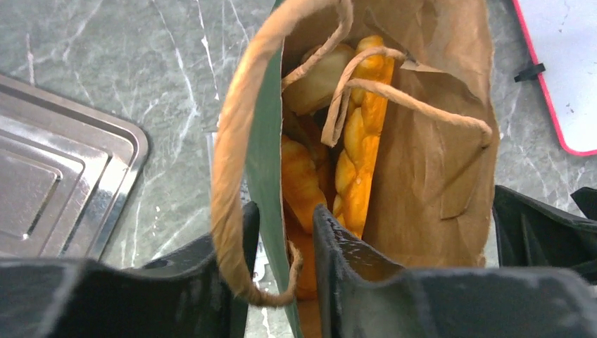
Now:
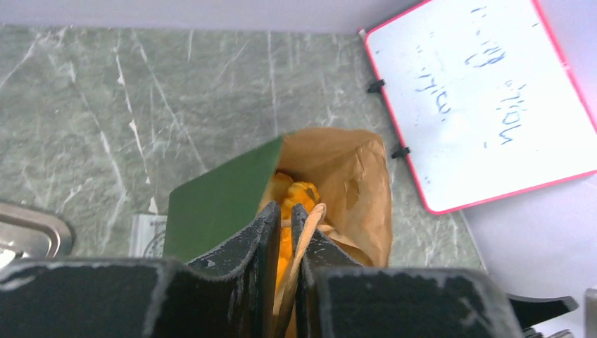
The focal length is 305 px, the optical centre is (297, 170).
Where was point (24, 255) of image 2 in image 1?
[114, 158]
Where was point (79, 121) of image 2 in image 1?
[158, 38]
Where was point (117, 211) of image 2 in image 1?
[188, 125]
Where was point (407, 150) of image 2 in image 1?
[542, 67]
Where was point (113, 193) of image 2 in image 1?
[185, 108]
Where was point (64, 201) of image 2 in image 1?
[144, 113]
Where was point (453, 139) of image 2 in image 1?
out of view
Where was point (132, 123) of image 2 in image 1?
[203, 39]
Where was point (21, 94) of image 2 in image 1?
[112, 14]
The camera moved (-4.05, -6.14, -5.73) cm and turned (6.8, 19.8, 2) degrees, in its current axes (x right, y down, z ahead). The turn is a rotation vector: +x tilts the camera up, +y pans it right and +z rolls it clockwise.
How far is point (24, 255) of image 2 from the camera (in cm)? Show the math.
In image 1: (114, 158)
Lens distortion: small
With the camera's turn undone = (114, 158) rotated by (-6.8, -19.8, -2) degrees = (-78, 208)
Shift in x = -78 - 24 = -102 px
Pixels from centre = -78 - 297 = -375 px
Depth = (focal length · move right - pixels from centre · move ahead) / shift = (305 · (-4.05) - (-375) · (-5.73)) / (-102) = (-1235.25 - 2148.75) / (-102) = -3384 / (-102) = 33.2 cm
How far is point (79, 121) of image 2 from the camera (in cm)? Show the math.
In image 1: (158, 38)
Lens distortion: small
With the camera's turn undone = (158, 38) rotated by (-6.8, -19.8, -2) degrees = (6, 59)
Shift in x = 6 - 79 = -73 px
Pixels from centre = 6 - 297 = -291 px
Depth = (focal length · move right - pixels from centre · move ahead) / shift = (305 · (-4.05) - (-291) · (-5.73)) / (-73) = (-1235.25 - 1667.43) / (-73) = -2902.68 / (-73) = 39.8 cm
